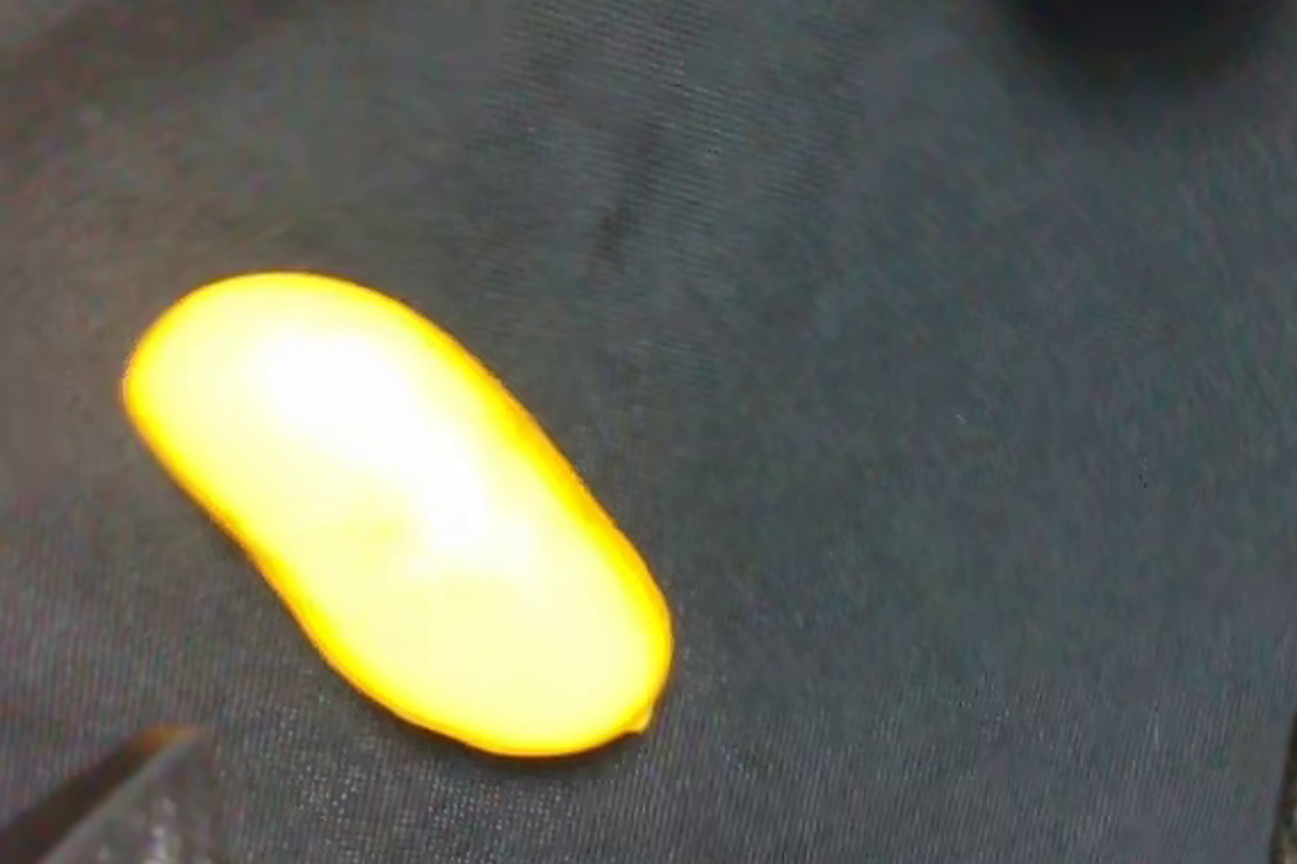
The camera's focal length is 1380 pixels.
[request] What size is the yellow skin along its longest edge, in millimeters?
[reply] ~116 mm
[request] Find the depth of the yellow skin. (in millimeters)
[reply] ~255 mm
[request] width check, the yellow skin vs 130 mm: is it wider
Write 1 for yes and 0 for no.
[reply] 0
